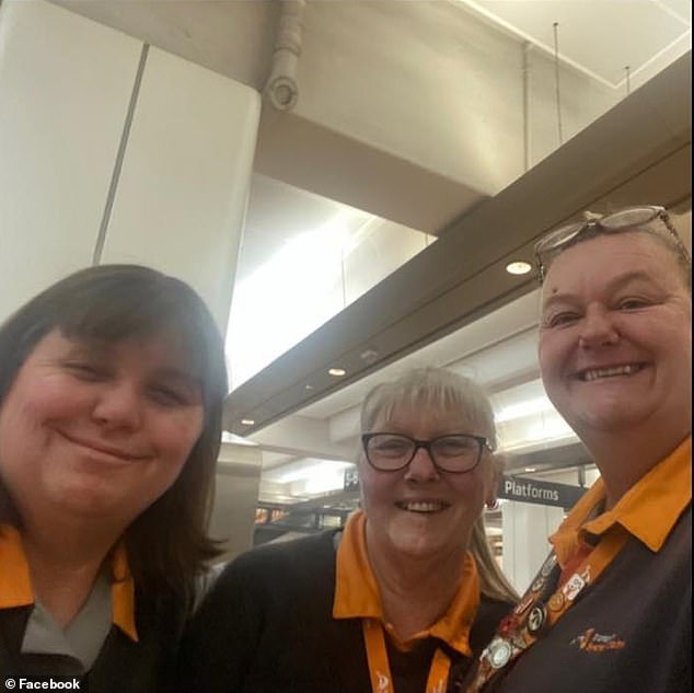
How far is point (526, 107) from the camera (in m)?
1.65
